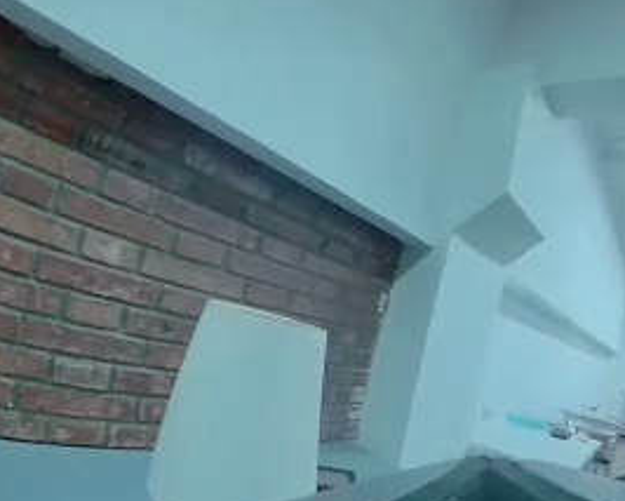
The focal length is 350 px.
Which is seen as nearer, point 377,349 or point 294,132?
point 294,132

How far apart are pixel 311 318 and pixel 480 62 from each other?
1.107 m

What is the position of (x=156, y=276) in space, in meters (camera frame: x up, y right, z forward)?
(-0.049, -0.328, 0.797)

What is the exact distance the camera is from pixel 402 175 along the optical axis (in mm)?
1000

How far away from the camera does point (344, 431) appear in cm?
107.6

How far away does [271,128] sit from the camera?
77.3 centimetres

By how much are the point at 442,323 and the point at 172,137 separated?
0.866 metres

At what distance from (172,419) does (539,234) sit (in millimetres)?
1247

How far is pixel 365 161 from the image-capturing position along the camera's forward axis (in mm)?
918

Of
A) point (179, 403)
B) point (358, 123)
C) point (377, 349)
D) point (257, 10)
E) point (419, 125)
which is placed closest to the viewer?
point (179, 403)

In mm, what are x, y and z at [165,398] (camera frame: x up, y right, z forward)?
(-308, -340, 801)

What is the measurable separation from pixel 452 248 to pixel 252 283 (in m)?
0.590

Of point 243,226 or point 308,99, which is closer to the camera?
point 308,99

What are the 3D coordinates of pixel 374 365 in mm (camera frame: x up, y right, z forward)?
(-374, 184, 1128)

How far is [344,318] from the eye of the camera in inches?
42.40

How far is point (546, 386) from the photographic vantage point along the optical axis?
2.168 m

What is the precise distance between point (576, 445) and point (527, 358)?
2.648ft

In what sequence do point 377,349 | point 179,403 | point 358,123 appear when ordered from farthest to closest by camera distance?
point 377,349 → point 358,123 → point 179,403

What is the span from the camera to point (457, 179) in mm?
1080

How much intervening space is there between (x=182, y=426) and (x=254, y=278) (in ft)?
2.047

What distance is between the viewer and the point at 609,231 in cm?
257.1

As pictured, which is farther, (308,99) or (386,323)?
(386,323)

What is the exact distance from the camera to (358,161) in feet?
2.974
